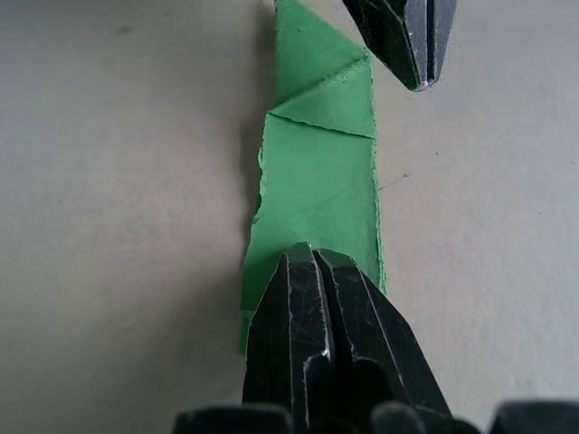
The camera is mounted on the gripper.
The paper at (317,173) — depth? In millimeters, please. 118 mm
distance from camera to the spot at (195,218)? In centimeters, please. 10.9 cm
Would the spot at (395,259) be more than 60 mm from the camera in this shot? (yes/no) yes
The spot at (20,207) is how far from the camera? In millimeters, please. 102 mm
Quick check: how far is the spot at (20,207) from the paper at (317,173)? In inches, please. 3.5 in
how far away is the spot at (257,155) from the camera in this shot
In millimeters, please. 120 mm
